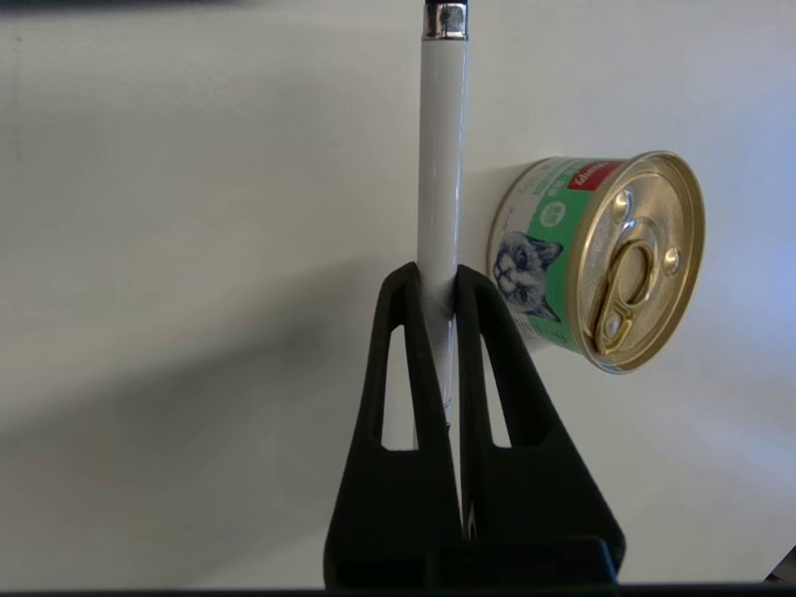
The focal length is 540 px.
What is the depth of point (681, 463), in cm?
30.4
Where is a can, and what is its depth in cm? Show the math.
Pixel: (594, 258)
Edges: (552, 343), (640, 155)
Span in pixels = √((640 - 552)² + (343 - 155)²) = 208 px
True span ≈ 6.0 cm
Depth = focal length × true span / span in pixels = 540 × 6.0 / 208 = 15.6 cm
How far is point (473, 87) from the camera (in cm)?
15.8
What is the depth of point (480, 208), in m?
0.170
